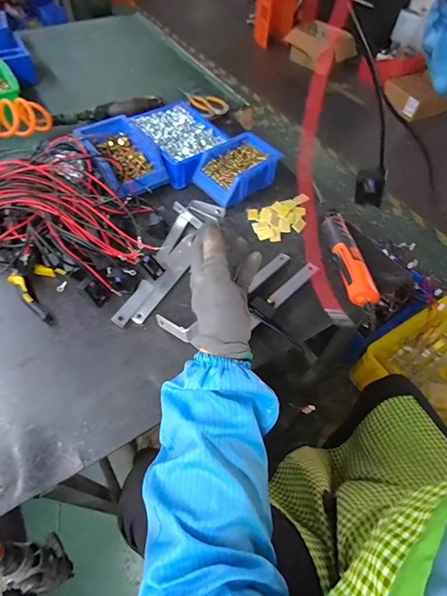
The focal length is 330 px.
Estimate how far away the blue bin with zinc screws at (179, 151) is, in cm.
72.7
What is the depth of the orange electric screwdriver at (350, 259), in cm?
57.2
